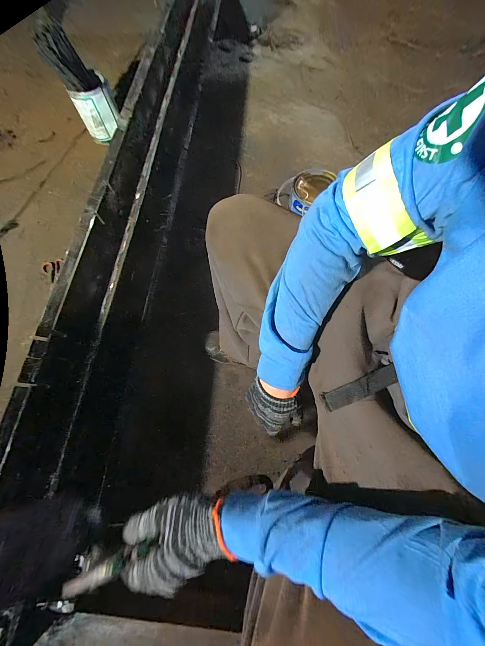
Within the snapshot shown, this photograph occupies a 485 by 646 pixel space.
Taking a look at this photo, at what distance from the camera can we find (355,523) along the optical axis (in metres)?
0.253

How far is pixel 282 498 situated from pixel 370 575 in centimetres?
9.8

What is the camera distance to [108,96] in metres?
1.020

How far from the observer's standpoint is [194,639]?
442 mm

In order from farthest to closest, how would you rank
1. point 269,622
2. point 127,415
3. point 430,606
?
point 127,415, point 269,622, point 430,606

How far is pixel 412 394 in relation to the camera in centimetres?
29.6

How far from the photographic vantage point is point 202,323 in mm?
805

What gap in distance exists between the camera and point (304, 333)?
1.143ft

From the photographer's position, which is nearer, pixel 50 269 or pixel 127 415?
pixel 127 415

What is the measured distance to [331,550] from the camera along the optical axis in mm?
242

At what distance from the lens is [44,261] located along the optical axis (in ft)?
3.068

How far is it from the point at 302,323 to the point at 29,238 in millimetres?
1125

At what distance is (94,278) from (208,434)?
0.508 meters

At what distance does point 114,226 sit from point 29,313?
505 mm

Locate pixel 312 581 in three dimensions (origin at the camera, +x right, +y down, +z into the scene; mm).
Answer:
(66, 243, 243)

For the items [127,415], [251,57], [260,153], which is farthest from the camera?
[251,57]

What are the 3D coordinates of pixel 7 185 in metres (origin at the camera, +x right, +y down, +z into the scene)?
(-0.907, -0.529, 1.000)

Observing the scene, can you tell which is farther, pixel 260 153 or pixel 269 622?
pixel 260 153

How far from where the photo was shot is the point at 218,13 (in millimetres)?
1159

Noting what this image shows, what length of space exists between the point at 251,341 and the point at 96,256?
41.3 cm

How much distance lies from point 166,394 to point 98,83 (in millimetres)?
1164

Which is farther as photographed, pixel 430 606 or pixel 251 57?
pixel 251 57

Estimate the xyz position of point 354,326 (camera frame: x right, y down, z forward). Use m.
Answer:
(0.163, 0.005, 0.377)
